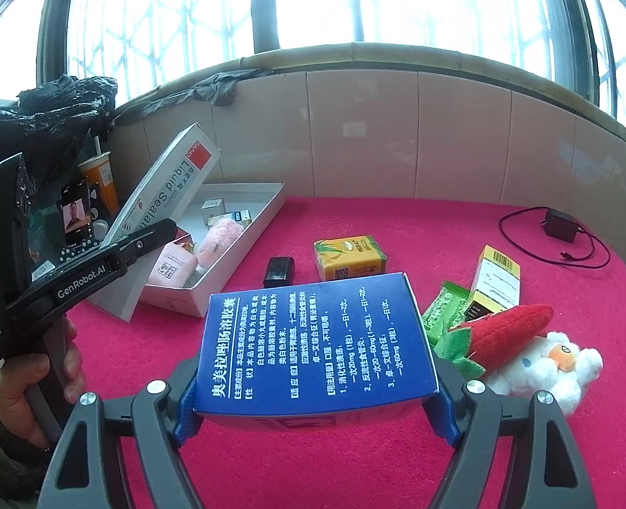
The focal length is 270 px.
(1) Is the spot at 186,239 more than 0.23 meters from where the picture was taken?
(a) No
(b) Yes
Solution: (b)
(2) Give me the range from the camera to the spot at 498,173.
(a) 0.810 meters
(b) 0.425 meters
Solution: (b)
(3) What depth would a depth sensor at the camera report for the spot at 177,386?
(a) 0.039 meters
(b) 0.021 meters
(c) 0.073 meters
(d) 0.011 meters
Solution: (c)
(4) Give the depth of the spot at 332,124 relative to the camera.
(a) 0.674 meters
(b) 0.444 meters
Solution: (b)
(5) Range to the spot at 167,317?
(a) 0.535 meters
(b) 0.066 meters
(c) 0.133 meters
(d) 0.266 meters
Solution: (d)
(6) Could you tell me how far apart the spot at 177,386 and the spot at 441,234 really are?
(a) 2.042 meters
(b) 1.177 meters
(c) 0.678 meters
(d) 0.391 meters
Solution: (d)
(7) Estimate depth: the spot at 320,106.
(a) 0.429 meters
(b) 0.197 meters
(c) 0.041 meters
(d) 0.090 meters
Solution: (a)
